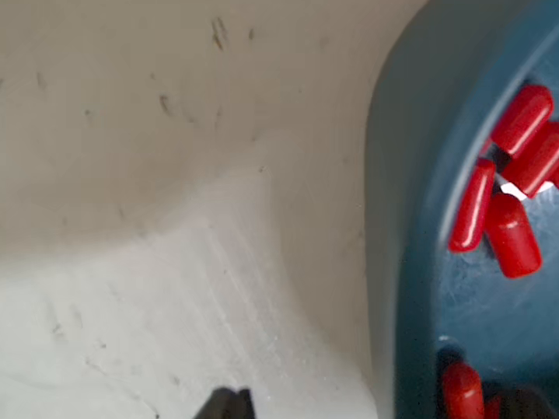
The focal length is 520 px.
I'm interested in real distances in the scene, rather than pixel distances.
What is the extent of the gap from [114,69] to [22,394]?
3.04 inches

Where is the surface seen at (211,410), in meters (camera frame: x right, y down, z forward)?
(-0.010, 0.030, 0.096)

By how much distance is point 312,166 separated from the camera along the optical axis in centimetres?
12.7

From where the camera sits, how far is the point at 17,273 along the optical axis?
0.130 metres

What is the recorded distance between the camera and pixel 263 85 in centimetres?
11.7

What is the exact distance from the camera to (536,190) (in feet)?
0.412

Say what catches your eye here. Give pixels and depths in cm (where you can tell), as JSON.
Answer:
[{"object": "box", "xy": [395, 221]}, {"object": "red sleeves", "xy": [547, 158], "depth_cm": 12.2}]

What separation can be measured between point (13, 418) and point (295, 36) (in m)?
0.108

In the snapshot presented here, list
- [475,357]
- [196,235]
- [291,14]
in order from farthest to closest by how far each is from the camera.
[475,357] > [196,235] > [291,14]

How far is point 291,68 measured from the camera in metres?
0.116

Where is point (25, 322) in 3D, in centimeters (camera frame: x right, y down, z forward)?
(-5.5, 2.2, 13.6)

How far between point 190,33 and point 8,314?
7.2cm

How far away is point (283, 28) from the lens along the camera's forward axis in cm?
11.2

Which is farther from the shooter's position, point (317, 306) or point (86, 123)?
point (317, 306)

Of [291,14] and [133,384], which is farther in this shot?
[133,384]

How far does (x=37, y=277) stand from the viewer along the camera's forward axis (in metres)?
0.131

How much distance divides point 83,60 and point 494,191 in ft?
0.326

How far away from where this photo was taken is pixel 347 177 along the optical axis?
129 mm
